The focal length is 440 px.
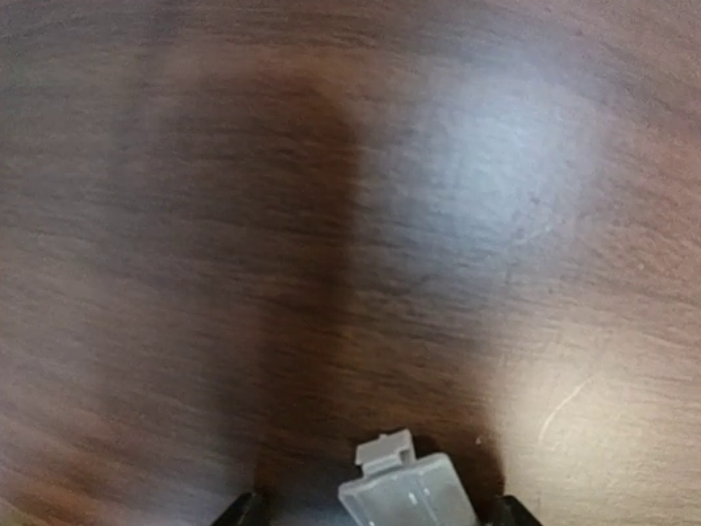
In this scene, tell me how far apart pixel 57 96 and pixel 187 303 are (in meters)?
0.06

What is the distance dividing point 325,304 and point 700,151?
8.5 cm

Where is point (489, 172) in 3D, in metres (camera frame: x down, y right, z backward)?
(-0.017, 0.025, -0.077)

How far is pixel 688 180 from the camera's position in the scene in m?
0.07

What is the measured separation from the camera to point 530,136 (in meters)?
0.07

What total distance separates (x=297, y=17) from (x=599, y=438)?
4.30 inches

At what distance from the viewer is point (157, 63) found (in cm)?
7.7

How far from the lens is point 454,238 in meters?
0.08

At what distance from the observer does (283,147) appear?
0.08m

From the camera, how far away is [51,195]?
0.08 m

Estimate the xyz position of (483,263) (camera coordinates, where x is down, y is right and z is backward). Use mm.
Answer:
(0, 25, -80)

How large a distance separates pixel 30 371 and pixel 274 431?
0.07m

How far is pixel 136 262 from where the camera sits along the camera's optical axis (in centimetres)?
8.5

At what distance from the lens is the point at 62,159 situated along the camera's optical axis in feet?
0.27

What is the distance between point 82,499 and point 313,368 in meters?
0.09

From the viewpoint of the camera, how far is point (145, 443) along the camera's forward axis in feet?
0.31

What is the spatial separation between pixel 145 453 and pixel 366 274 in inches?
2.79

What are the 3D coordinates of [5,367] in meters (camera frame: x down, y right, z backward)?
(0.027, -0.095, -0.094)
